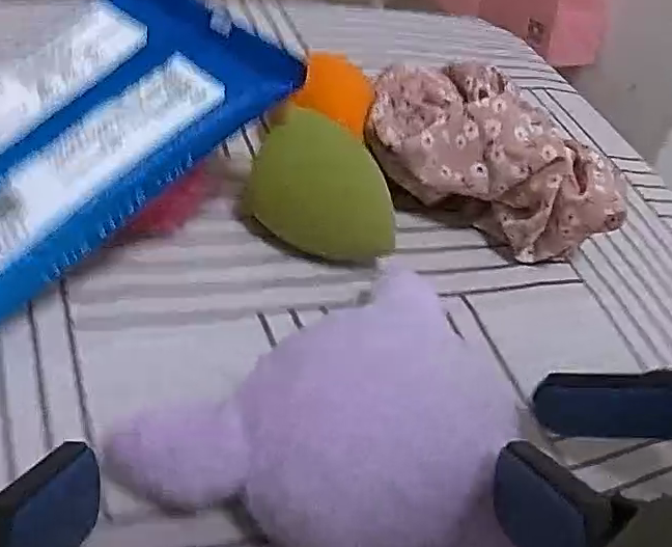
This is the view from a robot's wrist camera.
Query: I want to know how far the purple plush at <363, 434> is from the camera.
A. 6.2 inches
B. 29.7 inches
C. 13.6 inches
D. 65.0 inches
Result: A
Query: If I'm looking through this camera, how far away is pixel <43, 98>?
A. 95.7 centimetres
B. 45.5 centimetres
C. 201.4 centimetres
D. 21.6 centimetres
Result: D
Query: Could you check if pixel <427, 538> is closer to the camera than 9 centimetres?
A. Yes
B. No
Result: B
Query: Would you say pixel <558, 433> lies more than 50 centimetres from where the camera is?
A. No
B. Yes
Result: A
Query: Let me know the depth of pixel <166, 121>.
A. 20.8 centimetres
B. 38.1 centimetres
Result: A
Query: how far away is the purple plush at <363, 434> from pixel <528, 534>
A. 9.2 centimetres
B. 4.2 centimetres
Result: B
